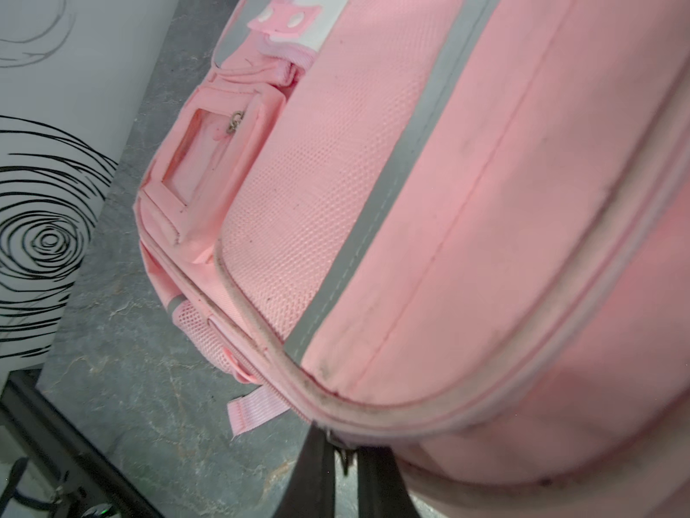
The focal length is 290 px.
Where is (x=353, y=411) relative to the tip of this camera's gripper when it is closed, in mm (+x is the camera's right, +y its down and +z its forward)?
(4, -13, -19)

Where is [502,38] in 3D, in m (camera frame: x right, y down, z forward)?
(0.043, -0.056, 0.078)

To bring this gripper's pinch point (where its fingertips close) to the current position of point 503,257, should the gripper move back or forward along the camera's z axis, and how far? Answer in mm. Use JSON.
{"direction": "back", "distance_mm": 28}

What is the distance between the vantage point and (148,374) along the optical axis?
31.1 cm

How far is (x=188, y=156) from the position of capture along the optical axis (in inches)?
8.98

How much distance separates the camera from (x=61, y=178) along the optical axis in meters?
0.429

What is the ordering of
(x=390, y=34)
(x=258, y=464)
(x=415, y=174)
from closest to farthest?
(x=415, y=174) < (x=390, y=34) < (x=258, y=464)

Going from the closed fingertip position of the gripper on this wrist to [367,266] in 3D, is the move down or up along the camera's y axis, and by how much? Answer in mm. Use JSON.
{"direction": "up", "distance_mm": 48}

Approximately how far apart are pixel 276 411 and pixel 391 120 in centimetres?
22.2

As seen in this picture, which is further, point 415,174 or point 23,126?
point 23,126

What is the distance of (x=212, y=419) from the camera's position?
0.265 meters

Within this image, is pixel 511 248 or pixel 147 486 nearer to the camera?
pixel 511 248

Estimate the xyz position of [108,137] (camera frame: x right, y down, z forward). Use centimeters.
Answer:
(-38.6, -18.6, 46.9)

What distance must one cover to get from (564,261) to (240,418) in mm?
265

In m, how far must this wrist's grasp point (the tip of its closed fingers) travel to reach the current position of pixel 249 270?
0.063

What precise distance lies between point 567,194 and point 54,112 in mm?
608

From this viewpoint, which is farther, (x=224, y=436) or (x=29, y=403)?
(x=29, y=403)

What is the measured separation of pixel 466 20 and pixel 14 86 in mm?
569

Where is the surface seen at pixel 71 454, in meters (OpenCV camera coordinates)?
(-0.308, 0.206, 0.325)

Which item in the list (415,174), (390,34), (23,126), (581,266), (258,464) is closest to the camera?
(581,266)

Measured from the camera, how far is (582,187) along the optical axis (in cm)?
6.1

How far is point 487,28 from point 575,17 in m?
0.020

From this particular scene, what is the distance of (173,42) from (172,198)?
0.384 meters

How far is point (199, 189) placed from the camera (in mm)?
186

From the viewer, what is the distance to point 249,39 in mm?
218

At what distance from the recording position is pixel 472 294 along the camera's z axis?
2.70 inches

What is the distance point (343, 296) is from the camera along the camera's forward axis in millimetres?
85
